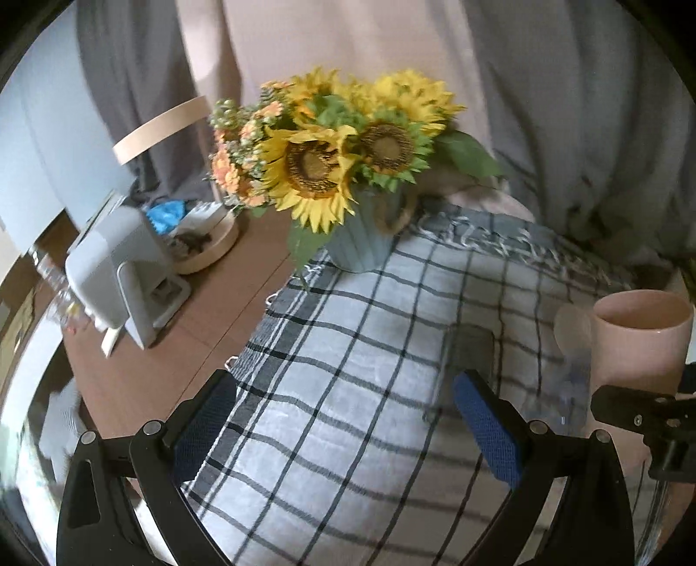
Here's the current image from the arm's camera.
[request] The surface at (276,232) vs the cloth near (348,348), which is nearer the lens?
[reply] the cloth near (348,348)
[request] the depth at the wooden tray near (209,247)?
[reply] 43.9 cm
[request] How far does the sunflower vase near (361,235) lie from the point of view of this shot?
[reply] 32.2 cm
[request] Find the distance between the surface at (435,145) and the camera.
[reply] 27.6 cm
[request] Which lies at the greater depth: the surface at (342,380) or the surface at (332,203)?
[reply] the surface at (342,380)
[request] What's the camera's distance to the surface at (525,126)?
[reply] 26.2 cm
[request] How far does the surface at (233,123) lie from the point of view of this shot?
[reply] 20.7 cm
